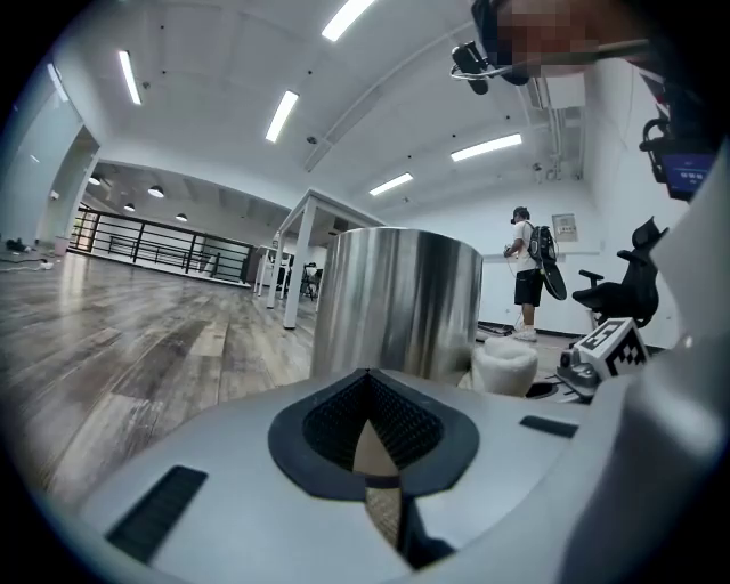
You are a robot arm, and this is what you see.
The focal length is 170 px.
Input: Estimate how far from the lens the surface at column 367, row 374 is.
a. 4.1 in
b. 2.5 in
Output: a
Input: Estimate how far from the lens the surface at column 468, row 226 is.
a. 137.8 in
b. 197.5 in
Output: a
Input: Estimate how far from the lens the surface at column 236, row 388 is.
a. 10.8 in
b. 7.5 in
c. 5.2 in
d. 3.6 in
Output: a
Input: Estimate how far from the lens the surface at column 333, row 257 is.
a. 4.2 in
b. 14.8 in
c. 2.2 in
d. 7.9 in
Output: d
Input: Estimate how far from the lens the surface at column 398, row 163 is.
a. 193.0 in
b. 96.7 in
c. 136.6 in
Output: c
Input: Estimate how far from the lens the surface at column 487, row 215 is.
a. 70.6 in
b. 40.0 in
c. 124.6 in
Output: c
